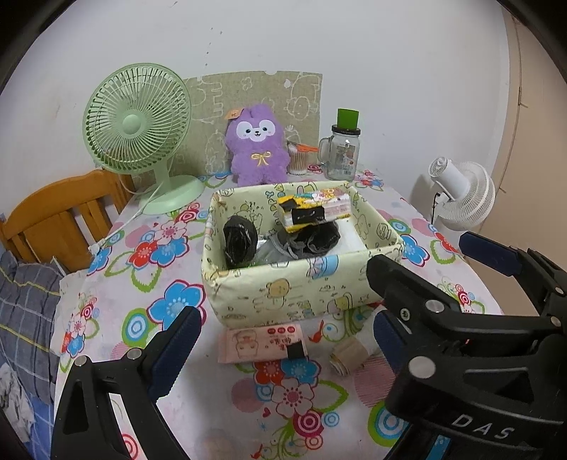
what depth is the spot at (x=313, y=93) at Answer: 48.1 centimetres
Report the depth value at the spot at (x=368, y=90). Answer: 49.0 centimetres
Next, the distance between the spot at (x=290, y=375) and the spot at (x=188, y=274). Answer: 19.9 centimetres
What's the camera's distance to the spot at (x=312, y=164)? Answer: 61.4 centimetres
